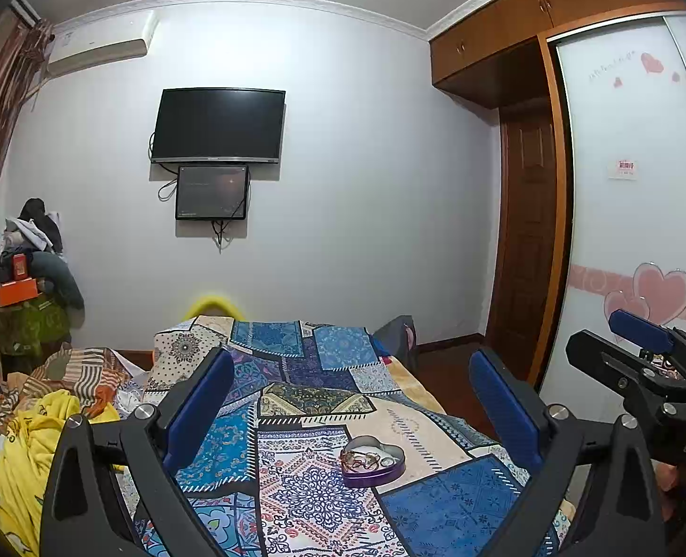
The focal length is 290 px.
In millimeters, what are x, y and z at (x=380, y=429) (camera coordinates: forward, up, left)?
(498, -289, -69)

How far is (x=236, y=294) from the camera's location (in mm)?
1589

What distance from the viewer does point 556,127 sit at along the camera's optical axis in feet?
3.01

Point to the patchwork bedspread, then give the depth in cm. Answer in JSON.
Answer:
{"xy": [303, 493], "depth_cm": 34.0}

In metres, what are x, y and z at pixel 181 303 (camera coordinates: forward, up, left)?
(1.479, -0.148, 0.928)

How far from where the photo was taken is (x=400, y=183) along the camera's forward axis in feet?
5.92

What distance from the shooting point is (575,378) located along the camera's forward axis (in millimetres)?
932

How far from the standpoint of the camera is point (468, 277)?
7.132 ft

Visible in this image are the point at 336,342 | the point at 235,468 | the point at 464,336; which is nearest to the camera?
the point at 235,468

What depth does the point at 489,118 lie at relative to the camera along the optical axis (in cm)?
197.8

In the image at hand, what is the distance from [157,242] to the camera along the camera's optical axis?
1.37m

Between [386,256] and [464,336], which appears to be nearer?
[386,256]

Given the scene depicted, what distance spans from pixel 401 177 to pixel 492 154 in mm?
978

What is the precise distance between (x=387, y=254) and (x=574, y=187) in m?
1.21

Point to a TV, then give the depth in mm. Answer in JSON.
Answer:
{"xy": [217, 126], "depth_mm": 1297}

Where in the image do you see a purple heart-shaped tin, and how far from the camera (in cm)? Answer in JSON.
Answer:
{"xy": [373, 461], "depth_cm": 38.8}

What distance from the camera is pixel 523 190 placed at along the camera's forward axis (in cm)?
180.4

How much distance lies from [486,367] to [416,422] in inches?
19.15

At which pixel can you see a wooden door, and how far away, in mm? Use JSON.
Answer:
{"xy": [526, 257], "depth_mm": 1834}

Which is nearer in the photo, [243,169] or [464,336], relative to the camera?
[243,169]

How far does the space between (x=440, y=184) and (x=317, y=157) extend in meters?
0.90
